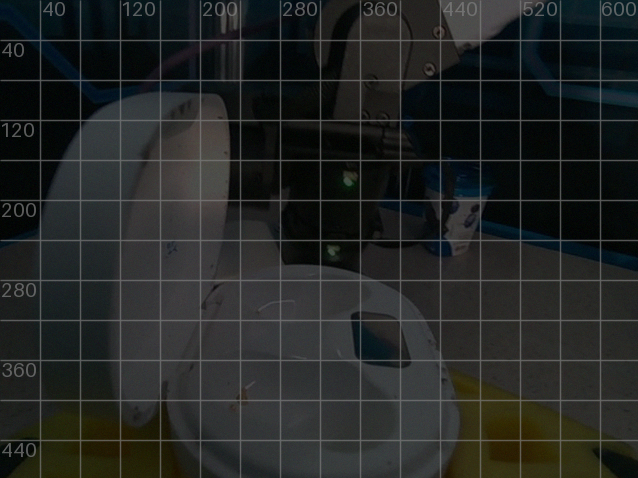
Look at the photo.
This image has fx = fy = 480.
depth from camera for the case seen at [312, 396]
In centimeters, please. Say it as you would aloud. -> Six centimetres.
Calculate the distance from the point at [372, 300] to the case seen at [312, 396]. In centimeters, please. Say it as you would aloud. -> Three centimetres.
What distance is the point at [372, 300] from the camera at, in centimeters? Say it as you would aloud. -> Nine centimetres.
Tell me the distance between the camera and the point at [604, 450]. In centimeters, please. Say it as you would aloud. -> Six centimetres.
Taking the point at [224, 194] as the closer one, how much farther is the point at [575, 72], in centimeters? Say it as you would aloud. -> Fifty-five centimetres.
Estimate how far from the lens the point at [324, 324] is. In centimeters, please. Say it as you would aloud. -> Eight centimetres.
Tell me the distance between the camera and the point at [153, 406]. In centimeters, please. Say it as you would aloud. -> Six centimetres.
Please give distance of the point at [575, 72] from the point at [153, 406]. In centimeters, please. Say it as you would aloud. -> Seventy-three centimetres.
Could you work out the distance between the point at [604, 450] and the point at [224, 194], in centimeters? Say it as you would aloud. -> Seven centimetres.
